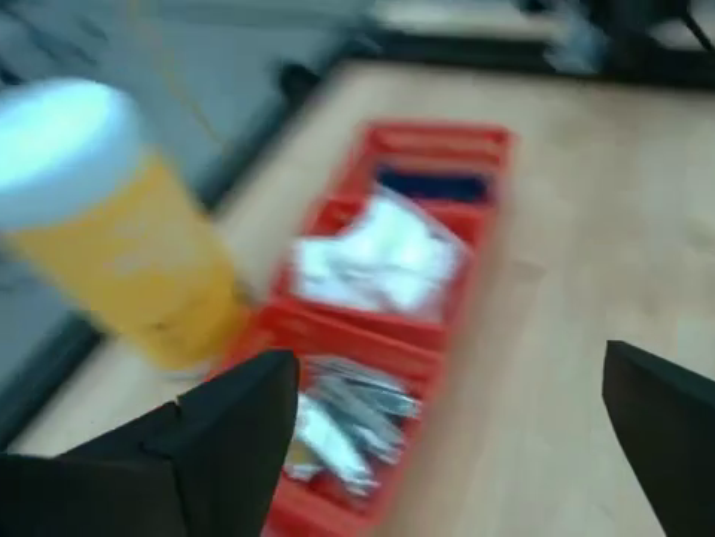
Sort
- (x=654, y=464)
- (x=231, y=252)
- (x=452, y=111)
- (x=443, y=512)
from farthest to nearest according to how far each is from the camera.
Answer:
(x=452, y=111), (x=231, y=252), (x=443, y=512), (x=654, y=464)

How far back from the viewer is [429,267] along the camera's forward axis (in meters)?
0.362

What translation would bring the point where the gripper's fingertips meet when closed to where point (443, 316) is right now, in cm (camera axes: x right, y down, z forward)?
(4.2, 1.5, 24.2)

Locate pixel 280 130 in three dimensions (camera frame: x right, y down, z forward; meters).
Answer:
(-0.092, -0.168, 0.603)

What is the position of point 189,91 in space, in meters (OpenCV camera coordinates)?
(-0.836, -0.888, 2.521)

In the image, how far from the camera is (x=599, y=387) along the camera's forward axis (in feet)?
1.087

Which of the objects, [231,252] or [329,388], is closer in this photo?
[329,388]

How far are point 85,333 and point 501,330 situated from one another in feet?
1.193

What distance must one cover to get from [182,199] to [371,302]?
0.149 meters

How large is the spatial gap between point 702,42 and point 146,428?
658 mm

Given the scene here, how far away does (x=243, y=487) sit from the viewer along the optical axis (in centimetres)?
8.0

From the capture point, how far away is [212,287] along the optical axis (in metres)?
0.371

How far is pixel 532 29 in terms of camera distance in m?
0.603

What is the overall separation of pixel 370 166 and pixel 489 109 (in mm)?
173

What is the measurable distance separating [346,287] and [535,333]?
0.500ft

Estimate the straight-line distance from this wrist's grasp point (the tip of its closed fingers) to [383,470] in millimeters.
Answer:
251

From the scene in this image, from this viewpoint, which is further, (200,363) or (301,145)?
(301,145)

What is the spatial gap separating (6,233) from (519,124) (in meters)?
0.462

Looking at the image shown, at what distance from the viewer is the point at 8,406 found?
425 mm

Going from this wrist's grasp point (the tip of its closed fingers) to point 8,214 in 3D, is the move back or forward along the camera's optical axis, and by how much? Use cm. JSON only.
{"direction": "forward", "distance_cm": 15.2}

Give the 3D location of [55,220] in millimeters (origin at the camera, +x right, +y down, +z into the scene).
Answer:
(-158, -25, 269)

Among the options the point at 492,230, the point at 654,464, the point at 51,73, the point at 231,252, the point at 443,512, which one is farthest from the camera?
the point at 51,73

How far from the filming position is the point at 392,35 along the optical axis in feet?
2.174

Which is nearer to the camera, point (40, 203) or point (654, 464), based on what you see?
point (654, 464)

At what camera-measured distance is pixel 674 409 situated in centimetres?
7.6

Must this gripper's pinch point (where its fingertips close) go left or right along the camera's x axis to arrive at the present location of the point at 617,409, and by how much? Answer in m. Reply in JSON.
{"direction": "right", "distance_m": 0.033}

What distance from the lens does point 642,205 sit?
1.366ft
